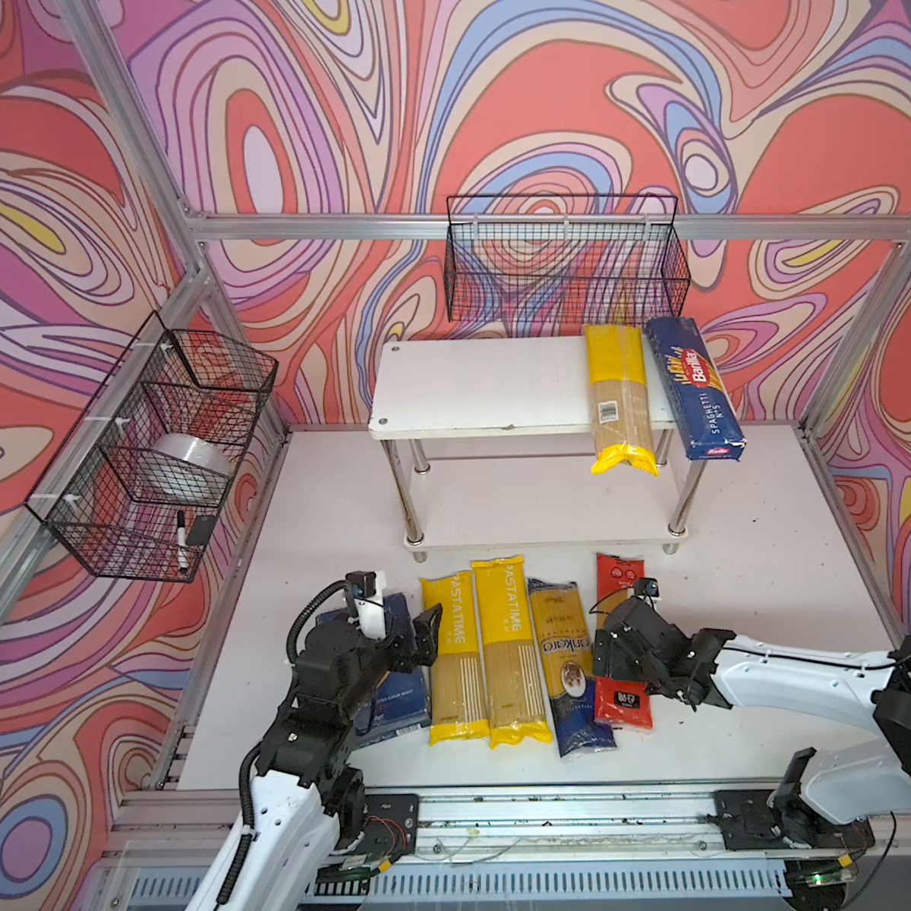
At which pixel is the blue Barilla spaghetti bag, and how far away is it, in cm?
(707, 437), 68.8 cm
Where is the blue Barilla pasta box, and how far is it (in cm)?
(400, 701), 78.9 cm
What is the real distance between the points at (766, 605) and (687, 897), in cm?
46.8
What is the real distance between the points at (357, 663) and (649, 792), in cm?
46.0
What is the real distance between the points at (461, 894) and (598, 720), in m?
0.28
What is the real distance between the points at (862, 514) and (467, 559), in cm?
79.0
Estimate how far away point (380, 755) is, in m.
0.82
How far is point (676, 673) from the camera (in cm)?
64.8
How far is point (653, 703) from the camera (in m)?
0.86
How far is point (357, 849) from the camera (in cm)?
72.5
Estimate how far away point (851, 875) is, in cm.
70.8
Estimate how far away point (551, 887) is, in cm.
71.0
